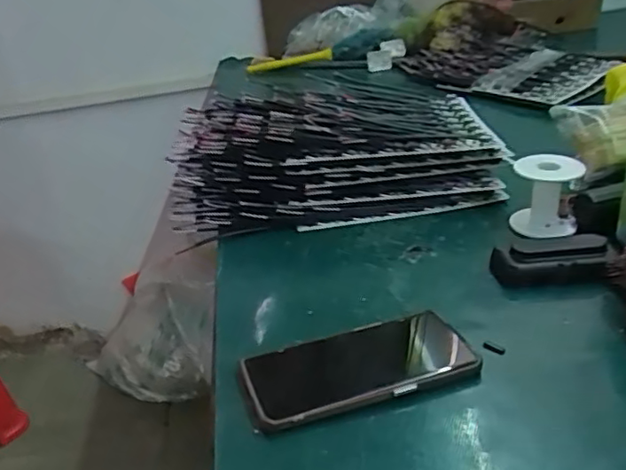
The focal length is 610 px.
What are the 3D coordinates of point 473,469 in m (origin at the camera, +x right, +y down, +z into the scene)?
(0.095, 0.140, 0.365)

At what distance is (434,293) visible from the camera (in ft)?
1.71

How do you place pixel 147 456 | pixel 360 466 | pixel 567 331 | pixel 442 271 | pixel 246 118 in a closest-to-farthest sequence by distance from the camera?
pixel 360 466 < pixel 567 331 < pixel 442 271 < pixel 246 118 < pixel 147 456

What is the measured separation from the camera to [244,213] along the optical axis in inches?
25.88

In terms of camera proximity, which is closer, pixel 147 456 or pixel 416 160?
pixel 416 160

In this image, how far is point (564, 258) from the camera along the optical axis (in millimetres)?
525

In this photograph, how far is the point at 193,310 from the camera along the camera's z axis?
132.3 cm

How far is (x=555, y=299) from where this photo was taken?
0.52 meters

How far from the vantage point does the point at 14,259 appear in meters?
1.55

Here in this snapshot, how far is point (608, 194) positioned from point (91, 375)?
133.4 cm

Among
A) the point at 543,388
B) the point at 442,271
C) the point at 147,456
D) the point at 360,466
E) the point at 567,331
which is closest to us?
the point at 360,466

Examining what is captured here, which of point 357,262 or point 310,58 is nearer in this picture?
point 357,262

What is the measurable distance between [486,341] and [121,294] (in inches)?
51.77

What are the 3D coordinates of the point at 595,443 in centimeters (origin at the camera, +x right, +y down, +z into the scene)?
(17.5, 12.9, 37.9)

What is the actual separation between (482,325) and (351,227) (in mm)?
208

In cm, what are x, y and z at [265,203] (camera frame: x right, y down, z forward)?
(-5.1, -3.4, 65.9)

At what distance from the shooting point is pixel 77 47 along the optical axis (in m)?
1.32

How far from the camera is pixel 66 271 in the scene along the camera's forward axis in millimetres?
1583

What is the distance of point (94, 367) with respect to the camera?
5.112ft

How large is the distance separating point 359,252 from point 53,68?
1.03 meters

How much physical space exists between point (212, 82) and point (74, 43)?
0.30 m

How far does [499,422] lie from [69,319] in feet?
4.72

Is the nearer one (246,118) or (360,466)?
(360,466)
